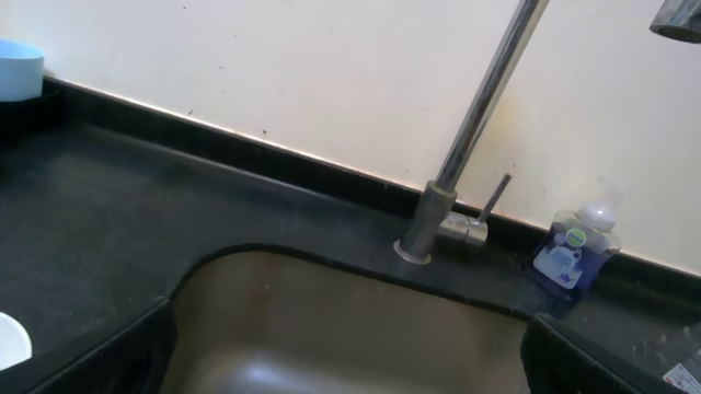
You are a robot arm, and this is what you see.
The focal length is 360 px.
Input: Is the straight-line distance from the robot's fingertips to the soap bottle located at (x=575, y=251) at most 630 mm?
A: Yes
B: No
Output: A
Input: To end up at the soap bottle located at (x=575, y=251), should the faucet located at (x=460, y=142) be nudged left or right?
A: right
B: left
Output: A
Input: Which way, up or down in the image, would the soap bottle located at (x=575, y=251) have to slide to end up at the faucet located at (x=460, y=142)?
A: down
B: up
Output: B
